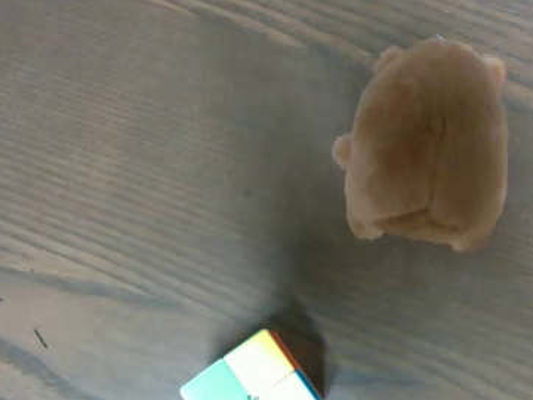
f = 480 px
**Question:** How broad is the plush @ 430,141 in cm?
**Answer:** 9.7 centimetres

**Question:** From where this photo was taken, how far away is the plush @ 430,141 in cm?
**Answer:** 22.2 centimetres

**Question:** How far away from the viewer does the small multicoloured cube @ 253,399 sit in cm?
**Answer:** 22.2 centimetres

